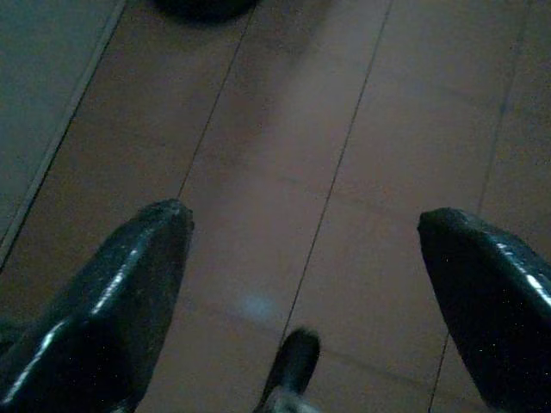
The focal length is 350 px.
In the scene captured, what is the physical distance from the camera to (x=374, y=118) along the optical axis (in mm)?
717

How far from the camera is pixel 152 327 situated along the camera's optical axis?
0.238 feet

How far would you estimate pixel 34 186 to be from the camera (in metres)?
0.698

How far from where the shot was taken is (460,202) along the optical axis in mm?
679

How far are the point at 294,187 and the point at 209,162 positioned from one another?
18.0cm

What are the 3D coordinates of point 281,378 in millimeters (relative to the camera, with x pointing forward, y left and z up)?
(598, -10, -303)

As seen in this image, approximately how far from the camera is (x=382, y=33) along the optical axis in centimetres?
75.6

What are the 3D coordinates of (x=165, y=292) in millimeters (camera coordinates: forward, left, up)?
(79, 25, -20)

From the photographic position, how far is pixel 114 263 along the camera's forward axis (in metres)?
0.064

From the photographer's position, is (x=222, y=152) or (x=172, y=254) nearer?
(x=172, y=254)

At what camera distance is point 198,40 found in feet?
2.517

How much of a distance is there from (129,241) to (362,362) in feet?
2.102

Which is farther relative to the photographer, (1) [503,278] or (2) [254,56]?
(2) [254,56]

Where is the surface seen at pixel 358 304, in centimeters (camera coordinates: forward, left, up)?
(64.2, -15.4, -18.7)

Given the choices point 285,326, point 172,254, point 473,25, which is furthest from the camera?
point 473,25

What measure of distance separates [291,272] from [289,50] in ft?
1.546

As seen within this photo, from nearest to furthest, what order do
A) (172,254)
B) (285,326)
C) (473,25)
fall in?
(172,254), (285,326), (473,25)

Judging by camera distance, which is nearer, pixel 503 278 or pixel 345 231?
pixel 503 278

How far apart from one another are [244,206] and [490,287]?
0.627 m

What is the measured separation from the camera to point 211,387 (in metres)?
0.617

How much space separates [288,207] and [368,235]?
0.164 metres

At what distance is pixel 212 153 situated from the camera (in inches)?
28.00

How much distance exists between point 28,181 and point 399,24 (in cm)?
85.2
